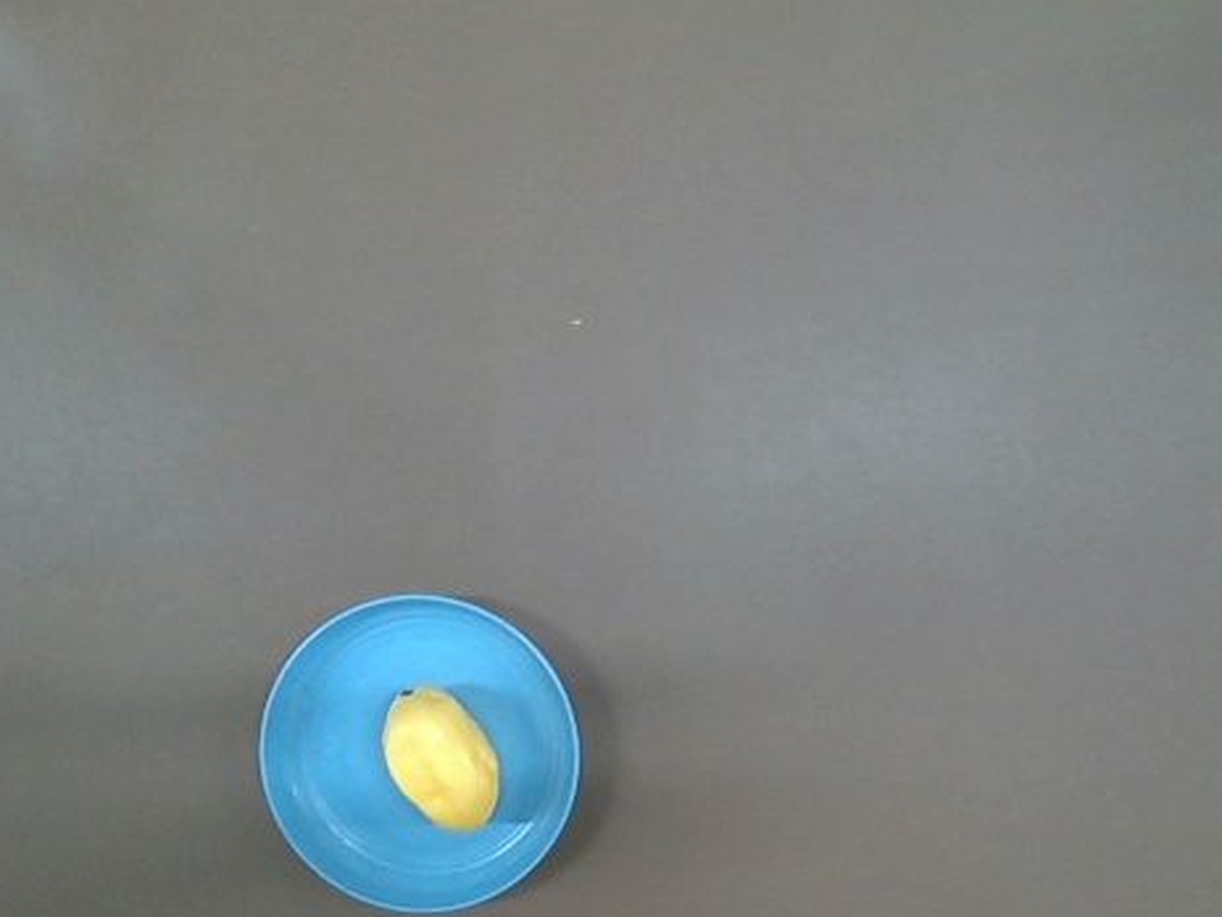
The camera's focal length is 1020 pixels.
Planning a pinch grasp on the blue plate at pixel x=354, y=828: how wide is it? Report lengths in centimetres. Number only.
19.6
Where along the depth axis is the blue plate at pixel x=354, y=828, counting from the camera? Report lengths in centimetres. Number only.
64.2
